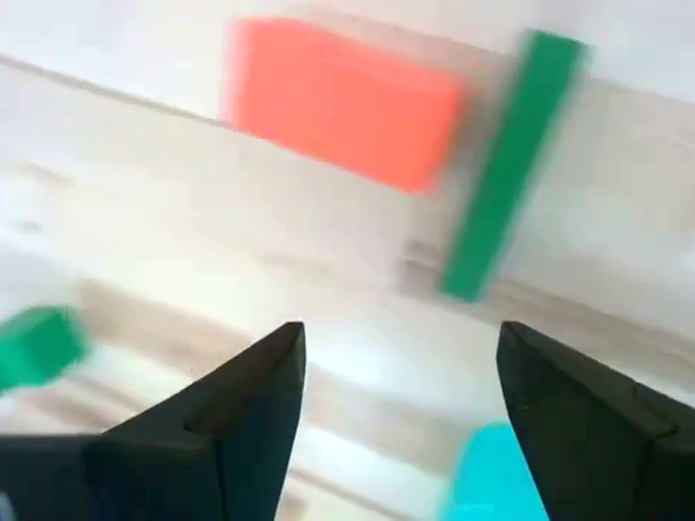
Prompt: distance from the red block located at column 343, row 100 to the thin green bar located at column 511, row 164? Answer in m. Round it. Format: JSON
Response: {"estimate_m": 0.05}

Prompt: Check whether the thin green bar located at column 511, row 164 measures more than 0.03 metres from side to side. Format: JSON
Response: {"estimate": false}

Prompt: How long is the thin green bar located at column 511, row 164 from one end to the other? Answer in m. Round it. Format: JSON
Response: {"estimate_m": 0.07}

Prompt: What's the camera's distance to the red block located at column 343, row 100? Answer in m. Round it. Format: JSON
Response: {"estimate_m": 0.12}

